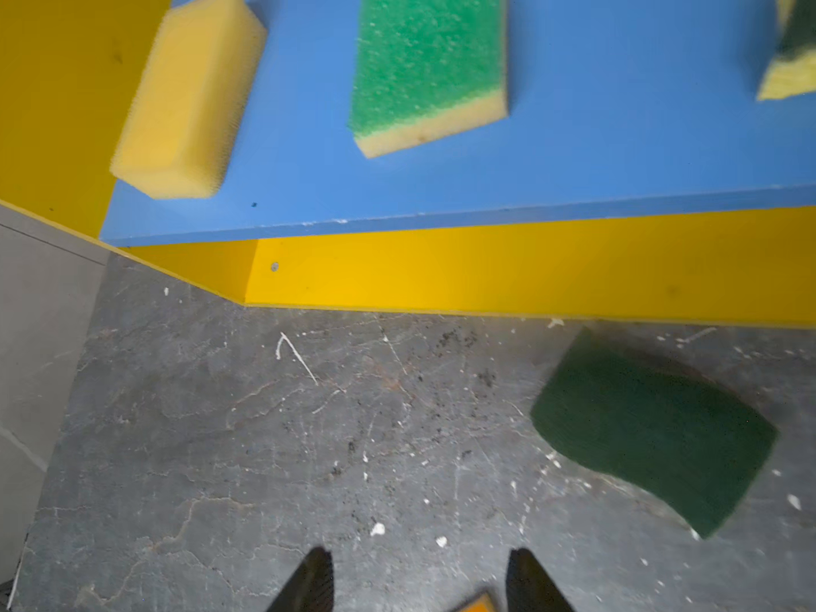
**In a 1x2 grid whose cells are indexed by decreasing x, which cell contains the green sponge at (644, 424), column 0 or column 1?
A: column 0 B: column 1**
A: column 0

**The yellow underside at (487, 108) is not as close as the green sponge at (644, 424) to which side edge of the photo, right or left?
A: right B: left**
A: right

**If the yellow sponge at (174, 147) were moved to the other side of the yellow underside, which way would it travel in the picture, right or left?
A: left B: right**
B: right

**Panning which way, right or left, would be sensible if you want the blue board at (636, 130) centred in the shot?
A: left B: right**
B: right

